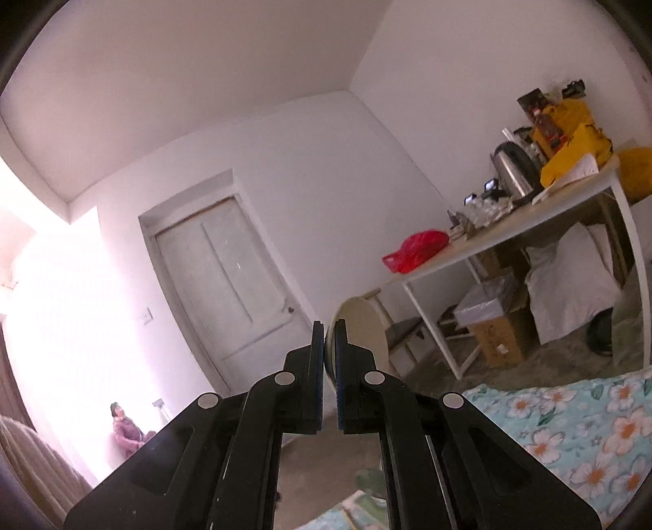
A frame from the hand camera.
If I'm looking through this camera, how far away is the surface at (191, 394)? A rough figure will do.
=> 1.3 metres
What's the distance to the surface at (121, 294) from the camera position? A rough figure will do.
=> 1.3 metres
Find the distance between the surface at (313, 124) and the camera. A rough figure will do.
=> 2.1 metres
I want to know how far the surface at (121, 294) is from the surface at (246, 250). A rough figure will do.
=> 1.1 metres
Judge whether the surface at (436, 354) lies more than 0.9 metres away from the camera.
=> yes
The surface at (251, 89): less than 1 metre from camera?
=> no
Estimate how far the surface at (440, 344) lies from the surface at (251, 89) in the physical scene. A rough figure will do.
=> 2.4 metres
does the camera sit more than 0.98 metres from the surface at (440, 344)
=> yes
